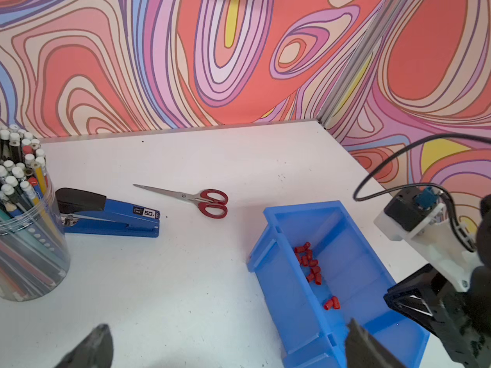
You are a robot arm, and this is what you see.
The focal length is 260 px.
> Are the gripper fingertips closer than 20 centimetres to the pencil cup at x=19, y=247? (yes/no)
no
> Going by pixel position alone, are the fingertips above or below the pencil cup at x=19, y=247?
In the picture, the fingertips are below the pencil cup at x=19, y=247.
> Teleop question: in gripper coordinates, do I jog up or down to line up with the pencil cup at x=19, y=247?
Move the gripper down.
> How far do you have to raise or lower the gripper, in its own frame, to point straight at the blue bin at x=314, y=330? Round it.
You'd move 0.19 metres down.
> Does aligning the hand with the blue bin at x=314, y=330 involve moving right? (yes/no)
yes
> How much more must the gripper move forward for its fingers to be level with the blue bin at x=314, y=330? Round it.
Around 0.14 metres to go.
